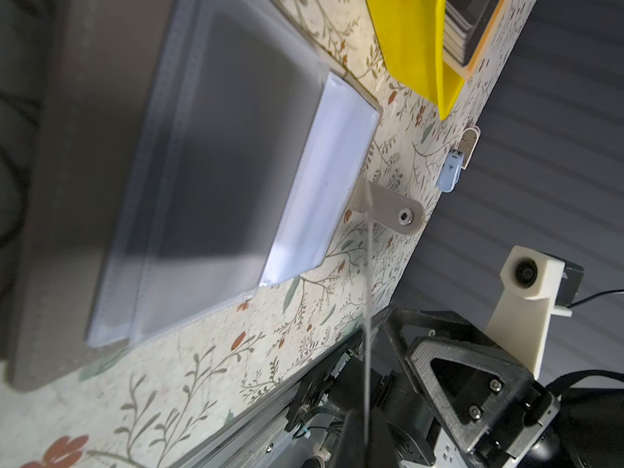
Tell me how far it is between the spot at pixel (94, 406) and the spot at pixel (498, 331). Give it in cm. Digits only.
25.1
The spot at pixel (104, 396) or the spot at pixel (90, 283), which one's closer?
spot at pixel (90, 283)
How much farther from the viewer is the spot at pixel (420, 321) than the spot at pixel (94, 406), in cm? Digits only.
9.7
